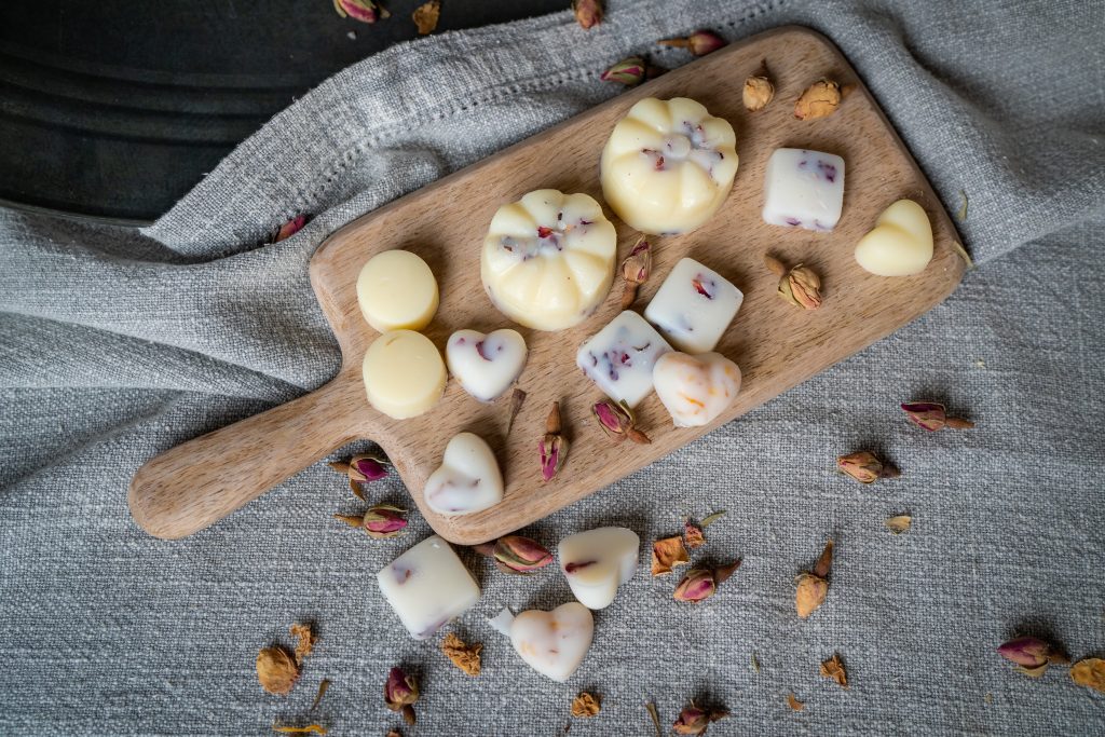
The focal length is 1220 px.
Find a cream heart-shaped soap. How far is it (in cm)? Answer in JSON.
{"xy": [695, 385], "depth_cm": 38.9}
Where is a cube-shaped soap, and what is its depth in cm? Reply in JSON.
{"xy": [427, 587], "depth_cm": 41.6}
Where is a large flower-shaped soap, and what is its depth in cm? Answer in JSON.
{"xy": [548, 259], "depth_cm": 39.3}
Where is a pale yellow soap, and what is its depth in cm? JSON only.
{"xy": [404, 373], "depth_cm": 39.3}
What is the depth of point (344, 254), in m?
0.412
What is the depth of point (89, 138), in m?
0.430
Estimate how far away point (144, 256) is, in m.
0.430
